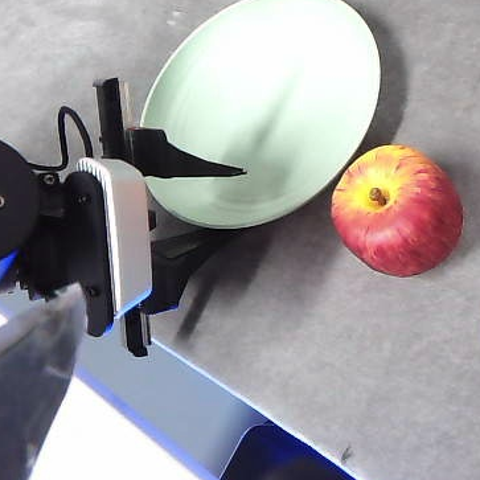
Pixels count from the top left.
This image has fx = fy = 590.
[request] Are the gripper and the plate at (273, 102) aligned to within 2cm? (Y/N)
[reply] N.
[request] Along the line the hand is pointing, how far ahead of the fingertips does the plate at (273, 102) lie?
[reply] 34.5cm.
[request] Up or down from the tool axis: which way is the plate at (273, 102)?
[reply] Down.
